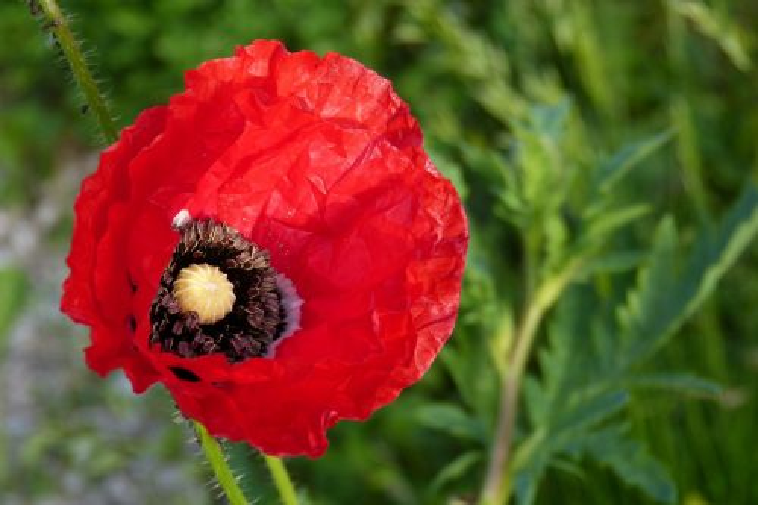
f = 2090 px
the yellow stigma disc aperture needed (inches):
0.5
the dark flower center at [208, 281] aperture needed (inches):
1.1
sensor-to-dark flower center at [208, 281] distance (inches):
15.1
